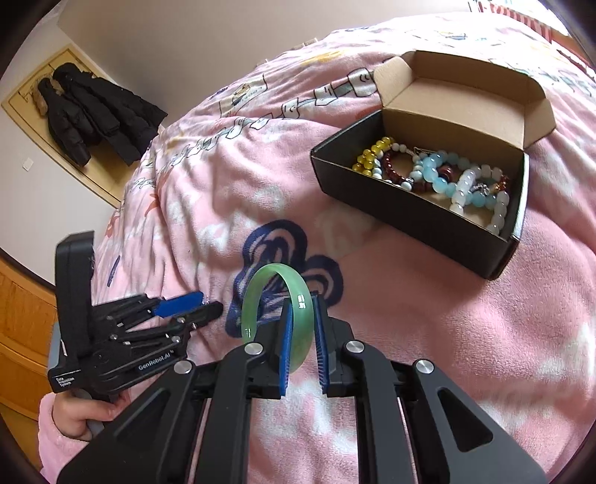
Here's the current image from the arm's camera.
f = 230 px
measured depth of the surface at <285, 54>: 56.0 cm
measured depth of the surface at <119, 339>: 11.7 cm
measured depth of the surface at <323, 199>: 19.2 cm
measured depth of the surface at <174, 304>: 20.1 cm
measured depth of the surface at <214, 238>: 24.5 cm
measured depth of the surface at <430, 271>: 12.2 cm
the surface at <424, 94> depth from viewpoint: 17.1 cm
